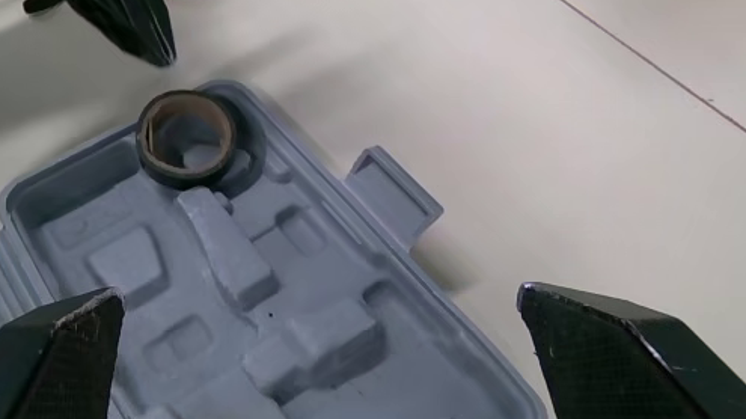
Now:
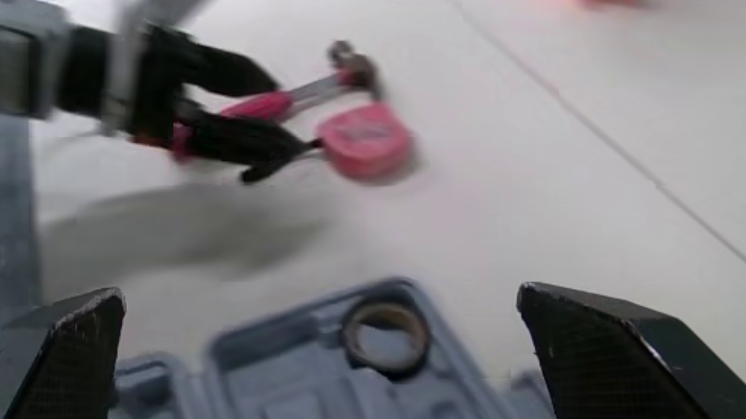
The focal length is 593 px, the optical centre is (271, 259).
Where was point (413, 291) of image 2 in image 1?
[233, 91]
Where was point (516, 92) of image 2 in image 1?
out of view
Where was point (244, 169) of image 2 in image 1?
out of view
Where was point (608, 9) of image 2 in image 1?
out of view
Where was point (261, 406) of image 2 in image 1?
[82, 254]
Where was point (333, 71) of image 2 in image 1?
out of view
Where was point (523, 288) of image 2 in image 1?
on the gripper
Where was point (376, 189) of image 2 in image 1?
out of view
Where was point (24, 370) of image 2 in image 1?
on the gripper
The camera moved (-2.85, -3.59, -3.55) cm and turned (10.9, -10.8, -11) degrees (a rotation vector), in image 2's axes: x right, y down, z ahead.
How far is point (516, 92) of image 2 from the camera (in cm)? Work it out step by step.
Match in image 1: out of view, so can't triangulate
Depth ≈ 44.4 cm
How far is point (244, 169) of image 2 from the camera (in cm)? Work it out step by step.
Match in image 1: out of view, so can't triangulate
Depth ≈ 40.6 cm
